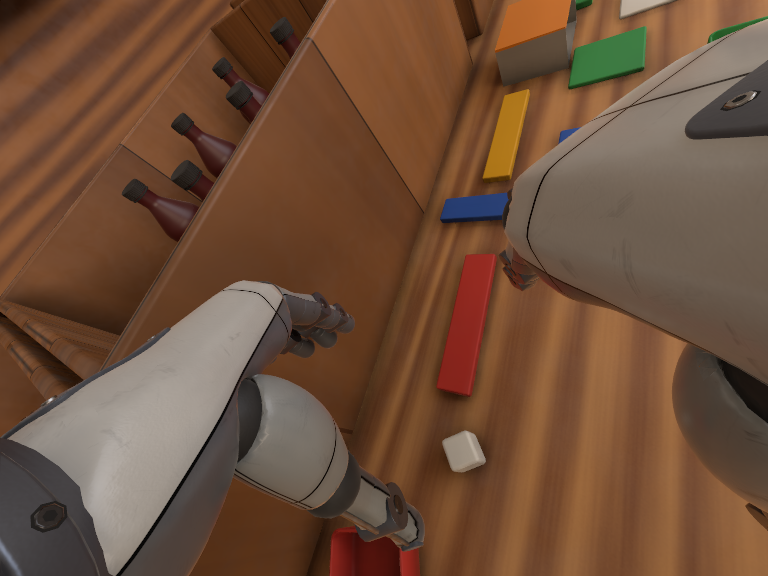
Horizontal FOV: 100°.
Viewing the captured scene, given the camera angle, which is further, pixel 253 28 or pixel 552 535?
pixel 253 28

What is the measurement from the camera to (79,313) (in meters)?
0.59

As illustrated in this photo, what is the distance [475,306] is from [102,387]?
36.5 cm

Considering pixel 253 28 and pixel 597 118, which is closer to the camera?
pixel 597 118

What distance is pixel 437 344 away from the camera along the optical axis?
1.336ft

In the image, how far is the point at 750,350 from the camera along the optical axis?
3.4cm

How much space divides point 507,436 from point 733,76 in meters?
0.34

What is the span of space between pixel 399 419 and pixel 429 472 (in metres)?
0.07

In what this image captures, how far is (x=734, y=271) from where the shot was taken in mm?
34

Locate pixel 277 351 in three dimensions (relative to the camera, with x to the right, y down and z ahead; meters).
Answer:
(-0.039, 0.023, 0.119)

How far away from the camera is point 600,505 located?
268mm

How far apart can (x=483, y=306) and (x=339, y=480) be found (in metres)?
0.31

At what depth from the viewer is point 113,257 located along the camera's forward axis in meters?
0.63

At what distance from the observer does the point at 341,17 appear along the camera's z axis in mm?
346

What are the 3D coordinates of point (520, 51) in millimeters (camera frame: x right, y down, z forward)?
(215, -373, 511)

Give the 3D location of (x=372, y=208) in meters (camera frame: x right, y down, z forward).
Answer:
(-0.015, -0.101, 0.410)

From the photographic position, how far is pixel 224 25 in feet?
2.37

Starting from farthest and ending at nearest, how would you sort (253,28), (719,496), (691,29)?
1. (253,28)
2. (691,29)
3. (719,496)

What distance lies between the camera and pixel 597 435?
28.9 centimetres

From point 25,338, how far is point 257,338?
0.47 m

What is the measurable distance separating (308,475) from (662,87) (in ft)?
0.41

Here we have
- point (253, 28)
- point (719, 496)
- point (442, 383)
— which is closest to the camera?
point (719, 496)

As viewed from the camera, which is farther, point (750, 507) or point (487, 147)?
point (487, 147)
